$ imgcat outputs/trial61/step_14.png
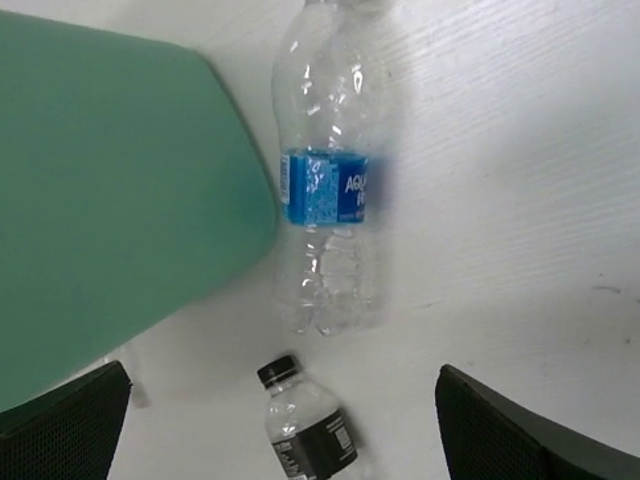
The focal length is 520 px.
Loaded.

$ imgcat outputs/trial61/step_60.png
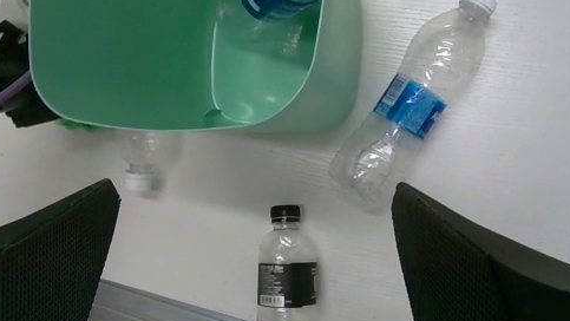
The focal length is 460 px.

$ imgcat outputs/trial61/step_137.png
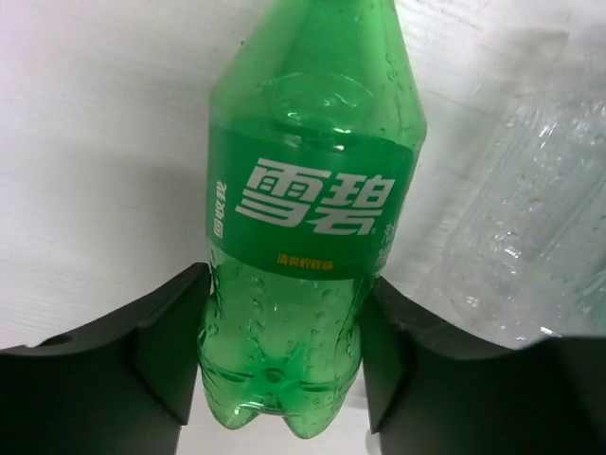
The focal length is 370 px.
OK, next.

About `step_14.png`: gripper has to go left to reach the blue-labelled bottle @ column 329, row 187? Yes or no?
No
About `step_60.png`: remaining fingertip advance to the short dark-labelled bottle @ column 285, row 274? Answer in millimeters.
103 mm
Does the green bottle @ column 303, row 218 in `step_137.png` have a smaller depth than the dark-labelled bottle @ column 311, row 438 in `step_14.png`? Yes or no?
Yes
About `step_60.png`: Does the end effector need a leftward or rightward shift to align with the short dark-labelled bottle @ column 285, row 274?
Right
